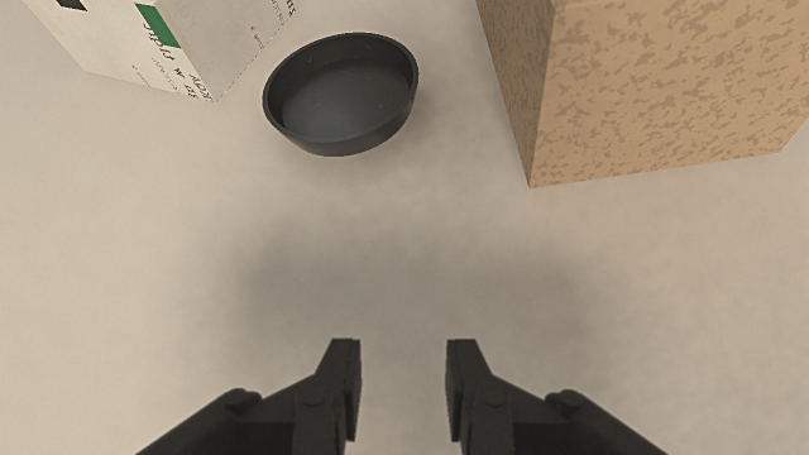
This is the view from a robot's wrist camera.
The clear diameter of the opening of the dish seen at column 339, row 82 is 0.07 m.
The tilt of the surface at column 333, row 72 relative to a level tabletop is 0°.
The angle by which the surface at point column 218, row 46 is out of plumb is 0°.
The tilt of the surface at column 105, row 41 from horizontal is 90°.
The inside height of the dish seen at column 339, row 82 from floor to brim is 0.01 m.
